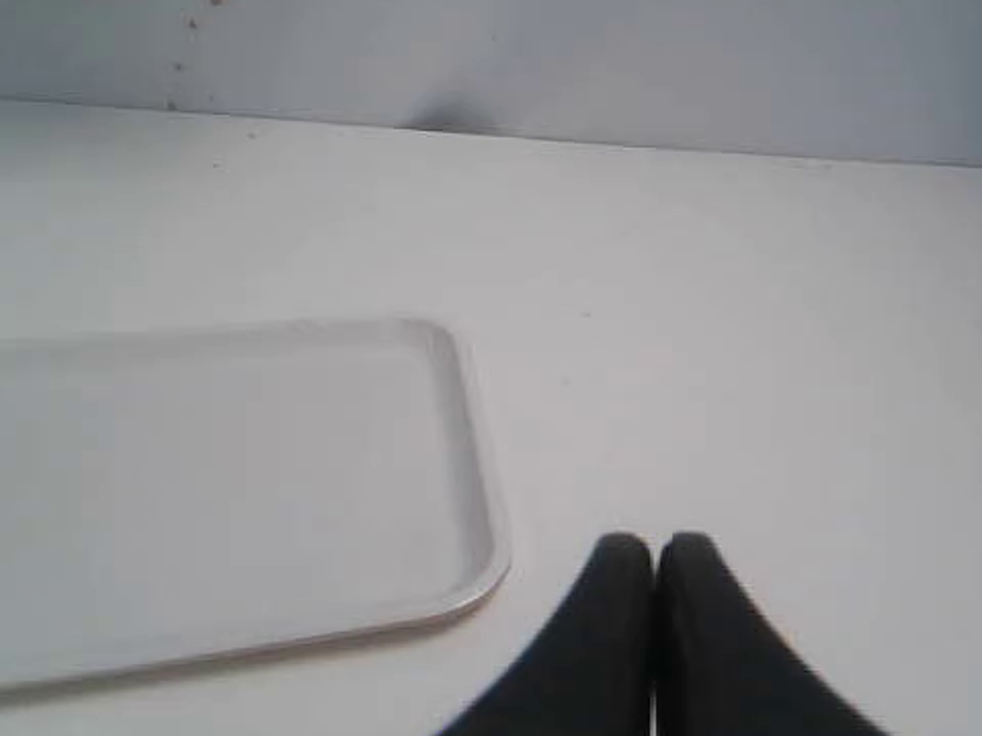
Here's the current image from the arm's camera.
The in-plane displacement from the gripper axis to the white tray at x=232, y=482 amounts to 15.4 centimetres left and 10.0 centimetres down.
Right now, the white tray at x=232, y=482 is 31.2 centimetres from the gripper tips.
